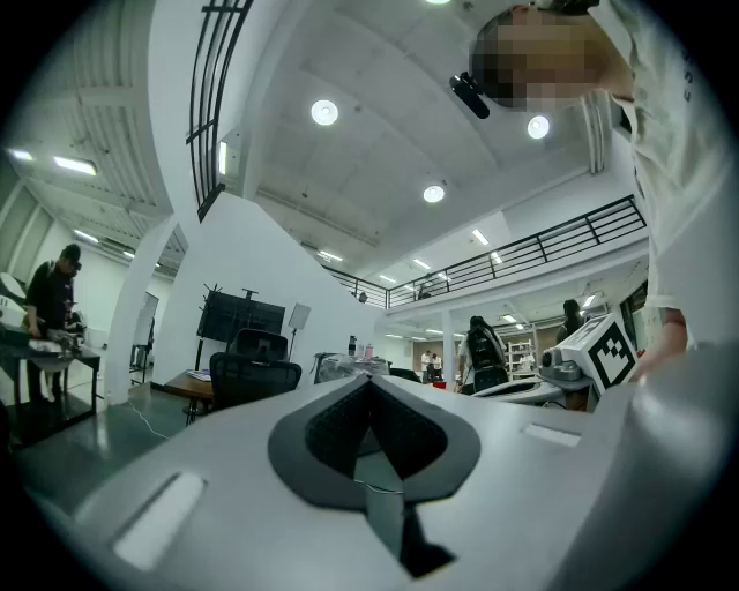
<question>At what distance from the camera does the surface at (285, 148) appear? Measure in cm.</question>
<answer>399.7 centimeters from the camera.</answer>
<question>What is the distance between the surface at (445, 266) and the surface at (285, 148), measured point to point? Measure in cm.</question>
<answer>I get 823.2 centimeters.</answer>
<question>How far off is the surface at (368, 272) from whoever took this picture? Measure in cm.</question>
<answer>928.7 centimeters.</answer>
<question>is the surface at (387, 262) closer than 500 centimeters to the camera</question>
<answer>No.</answer>
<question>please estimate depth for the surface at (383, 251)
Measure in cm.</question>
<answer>Roughly 809.5 centimeters from the viewpoint.</answer>
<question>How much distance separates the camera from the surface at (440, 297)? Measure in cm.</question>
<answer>It's about 468.0 centimeters away.</answer>
